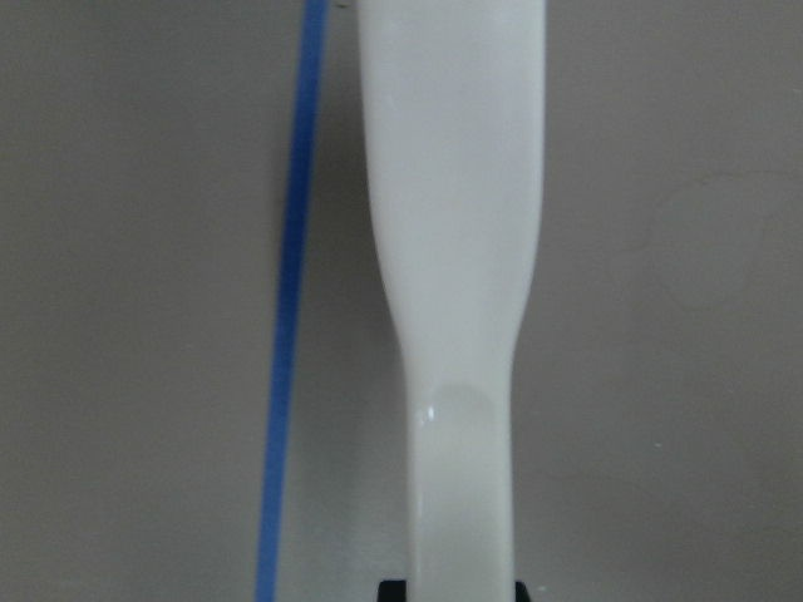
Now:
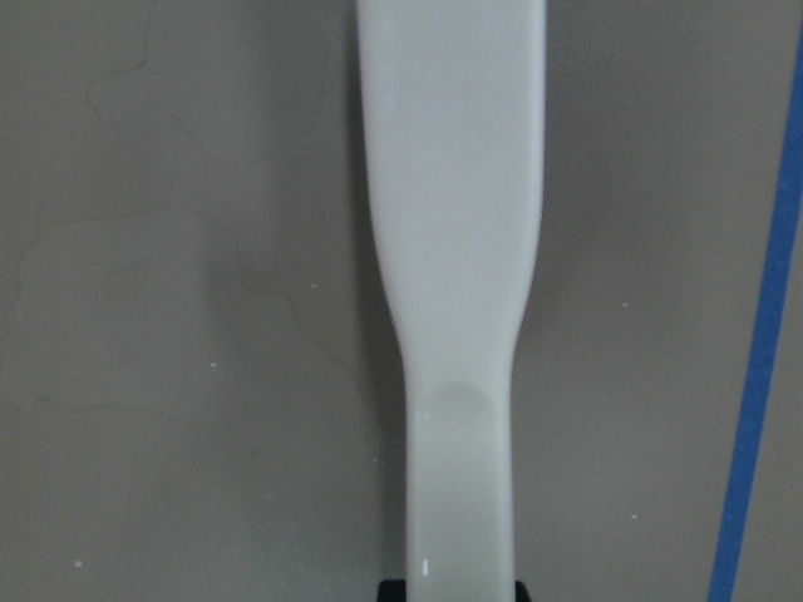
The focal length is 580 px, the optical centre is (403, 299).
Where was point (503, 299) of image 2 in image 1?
moved
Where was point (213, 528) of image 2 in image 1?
[647, 559]
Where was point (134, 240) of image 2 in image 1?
[629, 362]
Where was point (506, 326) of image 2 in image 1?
moved
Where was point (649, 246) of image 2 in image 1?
out of view
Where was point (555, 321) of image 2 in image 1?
out of view
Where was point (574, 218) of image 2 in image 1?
out of view
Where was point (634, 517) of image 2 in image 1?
out of view
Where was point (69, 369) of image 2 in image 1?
[570, 450]
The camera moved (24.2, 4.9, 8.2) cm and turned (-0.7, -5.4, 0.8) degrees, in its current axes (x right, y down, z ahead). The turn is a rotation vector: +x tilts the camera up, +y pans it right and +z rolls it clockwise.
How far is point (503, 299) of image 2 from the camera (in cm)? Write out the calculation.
Same point in image 1: it moved, so can't triangulate
Estimated depth ~ 13.5 cm
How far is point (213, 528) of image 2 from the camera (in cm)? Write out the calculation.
Same point in image 1: (647, 559)
Lens distortion: small
With the camera's turn undone = (647, 559) rotated by (0.7, 5.4, -0.8) degrees = (716, 558)
Disparity in x = 716 - 213 = 503 px
Pixels from centre = 716 - 403 = 313 px
Depth = (focal length * move right - pixels from centre * move ahead) / disparity = (580 * 24.2 - 313 * 8.2) / 503 = (14036 - 2566.6) / 503 = 11469.4 / 503 = 22.8 cm
